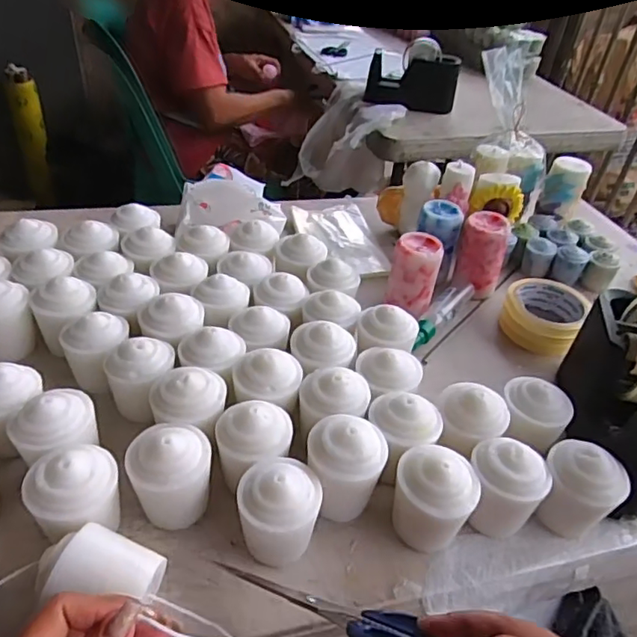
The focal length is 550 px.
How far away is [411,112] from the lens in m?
1.193

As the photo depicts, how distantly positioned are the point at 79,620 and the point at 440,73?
3.857 feet

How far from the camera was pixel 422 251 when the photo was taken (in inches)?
22.91

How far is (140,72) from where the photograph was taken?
50.06 inches

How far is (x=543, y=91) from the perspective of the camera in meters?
1.480

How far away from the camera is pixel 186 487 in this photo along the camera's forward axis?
0.382 metres

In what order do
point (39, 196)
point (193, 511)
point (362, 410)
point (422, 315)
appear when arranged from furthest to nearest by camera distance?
point (39, 196), point (422, 315), point (362, 410), point (193, 511)

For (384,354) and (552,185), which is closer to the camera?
(384,354)

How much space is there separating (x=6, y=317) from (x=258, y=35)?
6.265 ft

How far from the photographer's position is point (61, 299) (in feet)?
1.672

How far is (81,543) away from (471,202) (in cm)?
60.6

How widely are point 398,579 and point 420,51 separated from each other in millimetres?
1082

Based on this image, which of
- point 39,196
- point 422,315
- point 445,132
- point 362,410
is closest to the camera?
point 362,410

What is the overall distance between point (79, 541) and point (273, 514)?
118 millimetres

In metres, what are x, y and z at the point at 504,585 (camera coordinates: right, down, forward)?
(0.137, 0.196, 0.408)

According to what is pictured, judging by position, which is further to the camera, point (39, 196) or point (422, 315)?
point (39, 196)

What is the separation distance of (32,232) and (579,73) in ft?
7.936

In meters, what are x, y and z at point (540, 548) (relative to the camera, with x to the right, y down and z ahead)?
(0.171, 0.177, 0.427)

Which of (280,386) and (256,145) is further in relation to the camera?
(256,145)

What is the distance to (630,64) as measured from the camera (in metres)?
2.129

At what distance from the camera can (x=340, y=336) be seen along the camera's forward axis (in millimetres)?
500

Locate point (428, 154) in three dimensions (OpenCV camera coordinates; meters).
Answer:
(0.218, -0.324, 1.092)

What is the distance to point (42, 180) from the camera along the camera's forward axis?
1.979 m
